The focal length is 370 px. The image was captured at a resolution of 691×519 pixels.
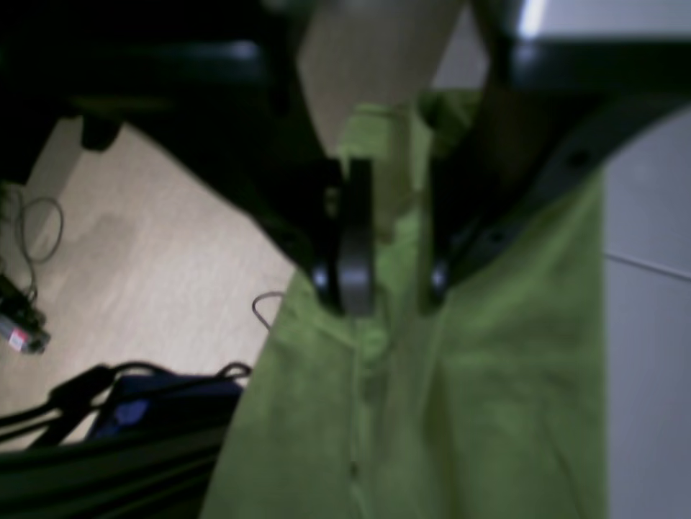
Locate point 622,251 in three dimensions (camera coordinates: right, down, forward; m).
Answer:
(0.103, -0.003, 0.131)

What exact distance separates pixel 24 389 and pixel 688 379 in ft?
5.217

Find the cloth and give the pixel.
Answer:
(391,238)

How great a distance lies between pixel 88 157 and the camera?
4.663 ft

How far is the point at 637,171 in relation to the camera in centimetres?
13.5

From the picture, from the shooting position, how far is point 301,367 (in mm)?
167

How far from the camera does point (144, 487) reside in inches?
8.79

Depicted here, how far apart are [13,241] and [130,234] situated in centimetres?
58.6

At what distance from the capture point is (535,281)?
0.137 m

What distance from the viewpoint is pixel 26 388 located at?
4.104ft

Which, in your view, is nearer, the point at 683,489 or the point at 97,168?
the point at 683,489

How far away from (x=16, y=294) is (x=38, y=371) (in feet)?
1.015

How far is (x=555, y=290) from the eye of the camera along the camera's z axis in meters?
0.134

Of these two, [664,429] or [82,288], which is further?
[82,288]

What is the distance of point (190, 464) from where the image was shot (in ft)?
0.839

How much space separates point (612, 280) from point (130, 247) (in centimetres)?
130.0

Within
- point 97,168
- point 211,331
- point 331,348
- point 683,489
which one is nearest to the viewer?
point 683,489

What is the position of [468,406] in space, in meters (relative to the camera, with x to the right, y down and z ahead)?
(0.045, 0.055, 0.135)
